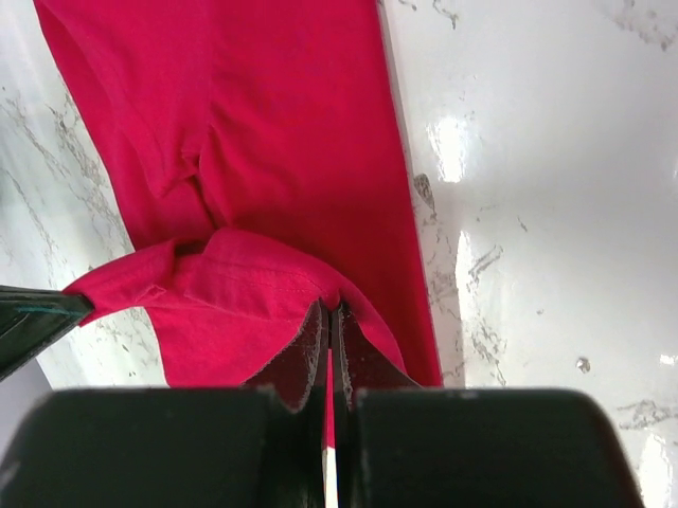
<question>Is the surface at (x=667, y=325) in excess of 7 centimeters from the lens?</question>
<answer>yes</answer>
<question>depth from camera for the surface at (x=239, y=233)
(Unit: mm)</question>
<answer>That's 207 millimeters.</answer>
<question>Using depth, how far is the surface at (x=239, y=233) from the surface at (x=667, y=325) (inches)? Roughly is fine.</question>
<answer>Estimated: 7 inches.</answer>
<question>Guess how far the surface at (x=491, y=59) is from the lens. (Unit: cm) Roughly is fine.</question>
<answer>Roughly 14 centimeters from the viewpoint.</answer>
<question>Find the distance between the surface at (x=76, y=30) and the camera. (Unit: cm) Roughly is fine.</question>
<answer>Approximately 24 centimeters.</answer>
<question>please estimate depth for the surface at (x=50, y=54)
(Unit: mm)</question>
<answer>Looks like 290 millimeters.</answer>
